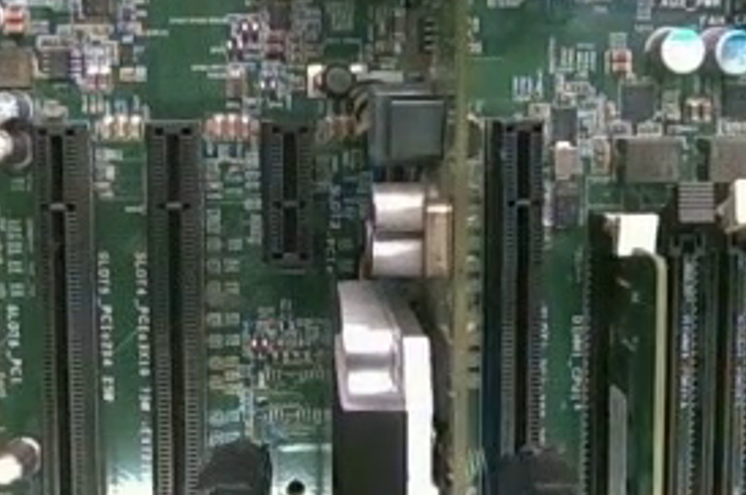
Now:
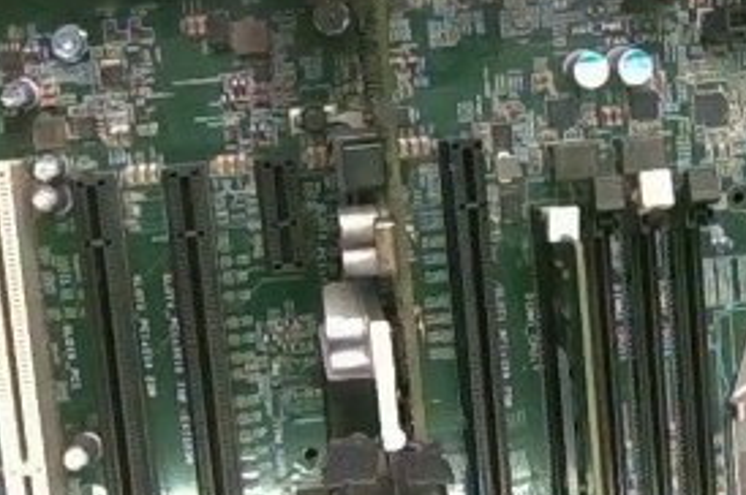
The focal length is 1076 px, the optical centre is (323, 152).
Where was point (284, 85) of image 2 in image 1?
[305, 36]
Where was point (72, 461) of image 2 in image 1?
[2, 471]
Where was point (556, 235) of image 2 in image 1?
[627, 247]
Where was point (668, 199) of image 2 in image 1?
out of view
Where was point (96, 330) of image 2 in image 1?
[47, 314]
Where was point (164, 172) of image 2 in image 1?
[149, 127]
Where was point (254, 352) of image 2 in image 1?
[238, 358]
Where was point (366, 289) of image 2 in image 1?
[392, 293]
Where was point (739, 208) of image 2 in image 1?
out of view
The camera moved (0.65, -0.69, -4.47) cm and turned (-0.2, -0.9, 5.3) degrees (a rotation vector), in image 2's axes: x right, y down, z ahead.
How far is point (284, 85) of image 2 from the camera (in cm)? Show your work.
Match in image 1: (305, 36)
Lens distortion: small
Corrected for the turn = (305, 36) rotated by (0.2, 0.9, -5.3) degrees = (311, 34)
Parallax in y = 34 - 85 = -51 px
Pixels from centre = 34 - 152 = -118 px
Depth = (focal length * move down - pixels from centre * move ahead) / parallax = (1076 * (-0.69) - (-118) * (-4.47)) / (-51) = (-742.44 - 527.46) / (-51) = -1269.9 / (-51) = 24.9 cm
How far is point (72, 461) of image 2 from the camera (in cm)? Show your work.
Match in image 1: (2, 471)
Lens distortion: small
Corrected for the turn = (2, 471) rotated by (0.2, 0.9, -5.3) degrees = (51, 493)
Parallax in y = 493 - 461 = 32 px
Pixels from centre = 493 - 152 = 341 px
Depth = (focal length * move down - pixels from centre * move ahead) / parallax = (1076 * (-0.69) - 341 * (-4.47)) / 32 = (-742.44 - (-1524.27)) / 32 = 781.83 / 32 = 24.4 cm
